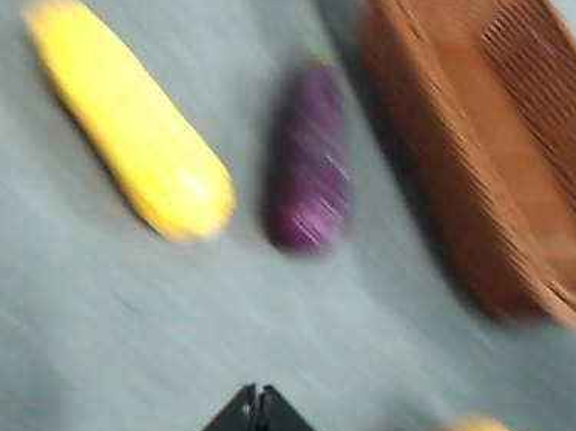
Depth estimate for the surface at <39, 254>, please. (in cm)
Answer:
Approx. 29.3 cm.
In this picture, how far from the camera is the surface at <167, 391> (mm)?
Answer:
Approx. 287 mm.
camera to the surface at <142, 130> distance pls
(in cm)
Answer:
Approx. 31.6 cm.
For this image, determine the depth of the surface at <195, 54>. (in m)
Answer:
Approx. 0.422 m.
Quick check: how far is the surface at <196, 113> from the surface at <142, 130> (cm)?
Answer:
Approx. 8.3 cm.
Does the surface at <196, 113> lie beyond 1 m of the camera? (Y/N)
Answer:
N.
